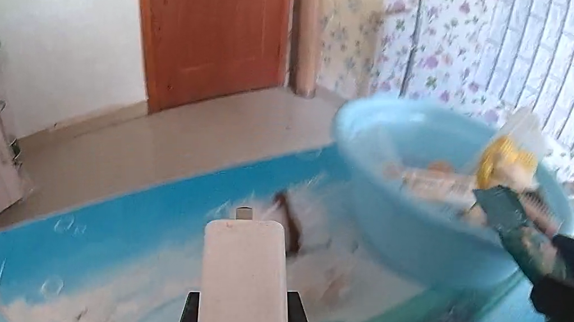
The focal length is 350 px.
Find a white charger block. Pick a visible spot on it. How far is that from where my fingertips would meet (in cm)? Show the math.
Where the fingertips would meet: pixel (237, 302), depth ~ 13.1 cm
White charger block: pixel (243, 296), depth ~ 9.3 cm
Forward = object depth - fingertip depth = 9.3 - 13.1 = -3.8 cm
Right of the fingertips ~ 0.2 cm
Down from the fingertips ~ -1.2 cm
Straight-line distance = sqrt(forward**2 + right**2 + down**2) = sqrt((-3.8)**2 + 0.2**2 + (-1.2)**2) = 4.0 cm
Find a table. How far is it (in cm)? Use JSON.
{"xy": [25, 287], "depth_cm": 24.7}
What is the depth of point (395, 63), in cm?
138.1
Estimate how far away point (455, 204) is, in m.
0.20
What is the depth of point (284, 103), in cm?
180.1
